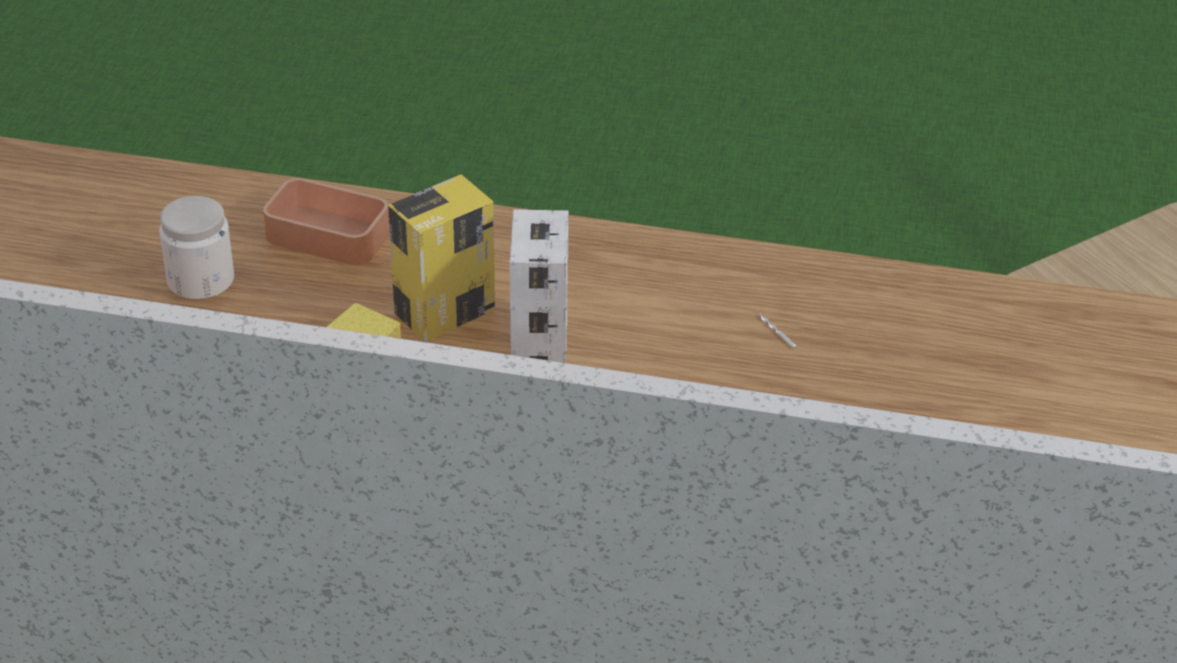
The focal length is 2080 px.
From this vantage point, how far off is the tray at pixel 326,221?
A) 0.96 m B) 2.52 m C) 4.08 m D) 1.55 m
B) 2.52 m
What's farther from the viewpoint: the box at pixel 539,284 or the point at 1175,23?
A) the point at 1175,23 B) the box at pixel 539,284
A) the point at 1175,23
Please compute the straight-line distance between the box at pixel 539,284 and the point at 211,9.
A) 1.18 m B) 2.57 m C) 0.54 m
B) 2.57 m
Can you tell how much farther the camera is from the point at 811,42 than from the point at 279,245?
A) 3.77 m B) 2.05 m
B) 2.05 m
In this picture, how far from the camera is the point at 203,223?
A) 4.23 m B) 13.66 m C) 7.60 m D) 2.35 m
D) 2.35 m
